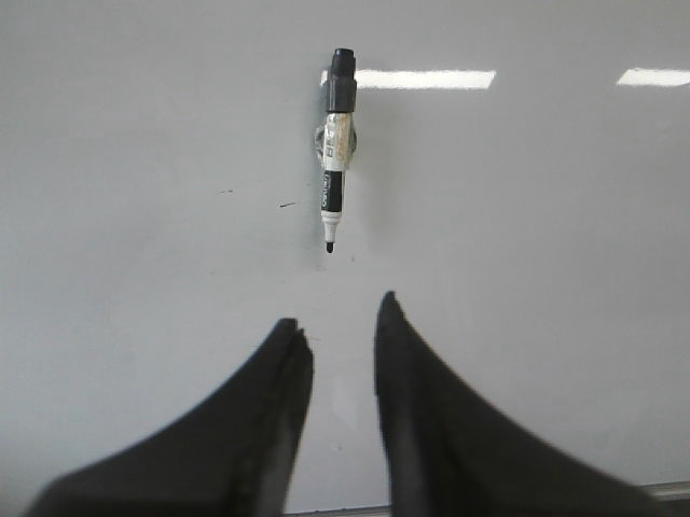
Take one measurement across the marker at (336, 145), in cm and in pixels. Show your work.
Physical span ≈ 13.7 cm
Edge pixels: (327, 251), (346, 48)
Span in pixels = √((346 − 327)² + (251 − 48)²) = 204 px
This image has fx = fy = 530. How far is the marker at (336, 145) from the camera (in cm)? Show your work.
Distance = focal length × physical span / span in pixels = 530 × 13.7 / 204 = 35.6 cm
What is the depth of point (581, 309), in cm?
42.3
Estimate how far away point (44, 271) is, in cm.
37.7
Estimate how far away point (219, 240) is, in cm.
38.5
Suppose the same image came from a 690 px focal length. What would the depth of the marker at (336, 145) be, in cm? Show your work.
Distance = focal length × physical span / span in pixels = 690 × 13.7 / 204 = 46.3 cm
